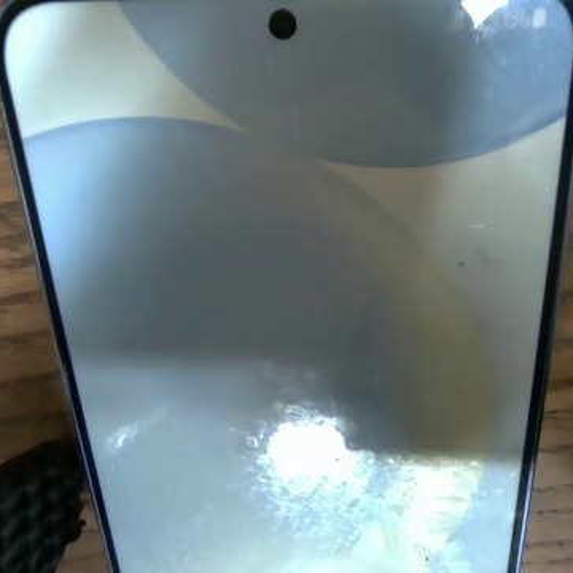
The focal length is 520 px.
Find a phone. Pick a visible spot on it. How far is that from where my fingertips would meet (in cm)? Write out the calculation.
Where the fingertips would meet: pixel (324, 470), depth ~ 9.5 cm
Phone: pixel (293, 158), depth ~ 7.0 cm
Ahead = object depth - fingertip depth = 7.0 - 9.5 = -2.5 cm
Right of the fingertips ~ -0.4 cm
Down from the fingertips ~ -5.1 cm
Total distance = sqrt(ahead**2 + right**2 + down**2) = sqrt((-2.5)**2 + (-0.4)**2 + (-5.1)**2) = 5.7 cm
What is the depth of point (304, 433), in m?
0.085
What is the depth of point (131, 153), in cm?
7.0
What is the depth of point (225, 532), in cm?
9.2
